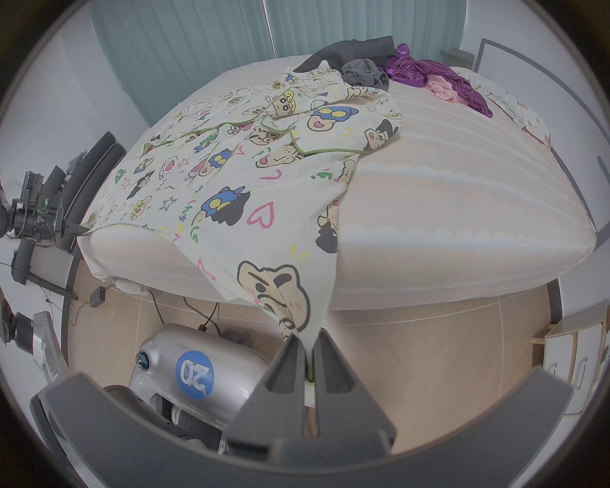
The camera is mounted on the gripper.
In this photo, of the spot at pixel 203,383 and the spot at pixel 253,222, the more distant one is the spot at pixel 203,383.
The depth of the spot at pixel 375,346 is 0.440 meters.
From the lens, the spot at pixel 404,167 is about 0.150 meters away.
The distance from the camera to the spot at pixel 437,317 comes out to 0.441 meters.
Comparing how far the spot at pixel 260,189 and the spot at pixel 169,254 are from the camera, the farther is the spot at pixel 169,254.
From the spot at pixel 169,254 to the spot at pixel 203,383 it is 0.253 meters.
